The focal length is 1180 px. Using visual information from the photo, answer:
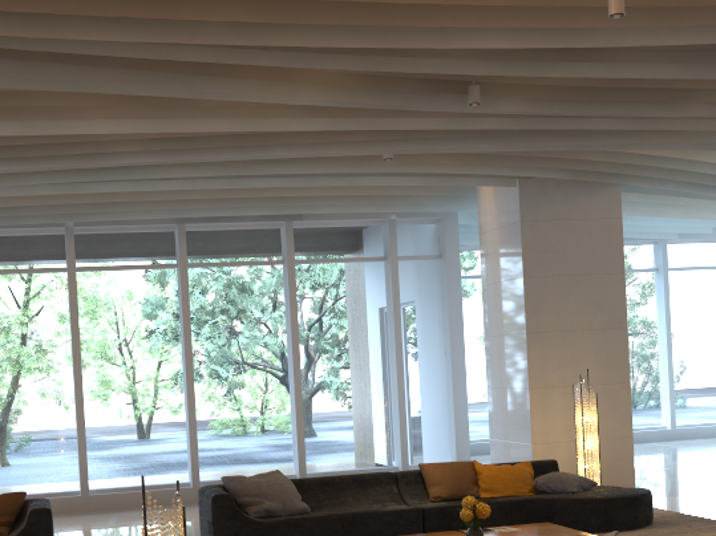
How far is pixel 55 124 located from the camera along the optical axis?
9.03 m

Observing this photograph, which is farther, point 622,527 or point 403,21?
point 622,527

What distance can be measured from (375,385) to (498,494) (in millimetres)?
4785

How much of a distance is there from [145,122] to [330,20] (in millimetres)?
2706

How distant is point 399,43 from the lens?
7222 mm

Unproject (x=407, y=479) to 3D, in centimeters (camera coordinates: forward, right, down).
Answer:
(1104, 47, 200)

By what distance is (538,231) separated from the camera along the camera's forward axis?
1340 cm

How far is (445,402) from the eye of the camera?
15.7 m

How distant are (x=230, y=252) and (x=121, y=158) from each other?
4.83m

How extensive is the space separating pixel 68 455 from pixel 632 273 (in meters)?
10.9

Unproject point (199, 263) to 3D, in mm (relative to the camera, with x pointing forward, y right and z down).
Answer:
(14936, -2005, -56)

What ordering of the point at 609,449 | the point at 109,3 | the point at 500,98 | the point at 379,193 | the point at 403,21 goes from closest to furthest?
the point at 109,3 → the point at 403,21 → the point at 500,98 → the point at 609,449 → the point at 379,193

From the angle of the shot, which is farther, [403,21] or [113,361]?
[113,361]

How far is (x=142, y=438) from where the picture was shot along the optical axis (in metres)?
14.6

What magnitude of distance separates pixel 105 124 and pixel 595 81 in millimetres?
3781

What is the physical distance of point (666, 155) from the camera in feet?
44.1

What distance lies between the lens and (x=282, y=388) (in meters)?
15.1

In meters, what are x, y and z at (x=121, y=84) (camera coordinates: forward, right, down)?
(7.90, -1.57, -1.21)

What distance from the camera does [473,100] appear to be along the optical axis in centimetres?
891

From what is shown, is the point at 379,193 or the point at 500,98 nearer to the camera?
the point at 500,98

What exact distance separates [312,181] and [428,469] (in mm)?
3309

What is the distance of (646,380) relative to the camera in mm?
20835

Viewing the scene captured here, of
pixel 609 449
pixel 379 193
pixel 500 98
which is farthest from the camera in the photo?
pixel 379 193
